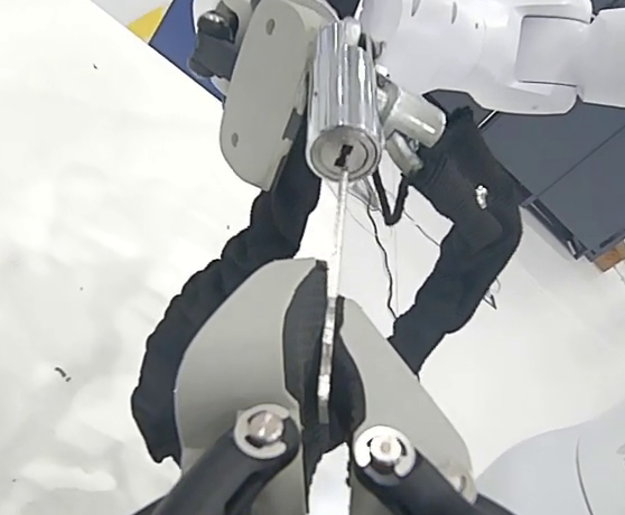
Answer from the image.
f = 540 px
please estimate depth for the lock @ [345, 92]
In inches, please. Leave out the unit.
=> 5.6
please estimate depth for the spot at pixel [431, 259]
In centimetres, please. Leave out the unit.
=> 259.9
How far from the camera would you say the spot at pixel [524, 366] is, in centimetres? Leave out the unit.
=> 251.7
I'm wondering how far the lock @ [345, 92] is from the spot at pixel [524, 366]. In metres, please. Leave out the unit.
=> 2.645
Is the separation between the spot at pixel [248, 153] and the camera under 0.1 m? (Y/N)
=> N
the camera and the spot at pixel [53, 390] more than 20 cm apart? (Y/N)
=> Y
